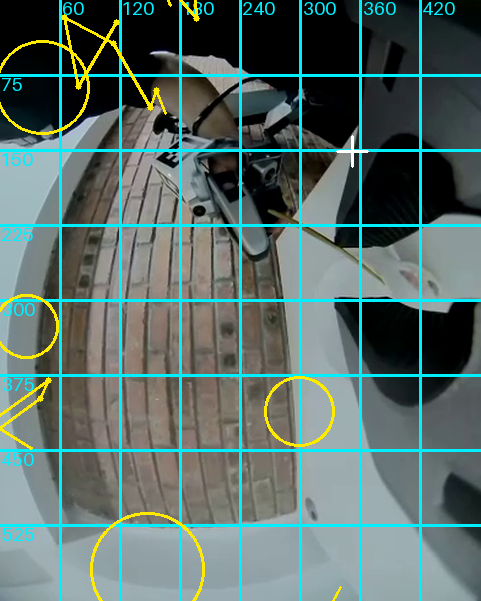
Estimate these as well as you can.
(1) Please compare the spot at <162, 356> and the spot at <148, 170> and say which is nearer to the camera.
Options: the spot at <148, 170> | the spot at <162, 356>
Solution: the spot at <162, 356>
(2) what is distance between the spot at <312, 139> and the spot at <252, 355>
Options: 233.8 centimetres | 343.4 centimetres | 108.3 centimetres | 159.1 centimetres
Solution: 108.3 centimetres
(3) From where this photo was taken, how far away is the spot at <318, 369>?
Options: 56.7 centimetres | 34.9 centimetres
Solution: 34.9 centimetres
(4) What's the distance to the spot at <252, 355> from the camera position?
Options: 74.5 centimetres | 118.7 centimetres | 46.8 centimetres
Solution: 46.8 centimetres
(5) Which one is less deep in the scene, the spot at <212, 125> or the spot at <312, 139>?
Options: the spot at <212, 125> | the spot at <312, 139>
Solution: the spot at <212, 125>
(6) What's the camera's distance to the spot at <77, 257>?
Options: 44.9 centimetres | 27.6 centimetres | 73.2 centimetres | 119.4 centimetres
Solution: 44.9 centimetres
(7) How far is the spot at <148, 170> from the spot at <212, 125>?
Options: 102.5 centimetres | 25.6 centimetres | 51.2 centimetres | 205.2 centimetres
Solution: 51.2 centimetres
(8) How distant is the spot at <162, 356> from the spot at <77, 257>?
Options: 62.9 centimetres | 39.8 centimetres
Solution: 39.8 centimetres
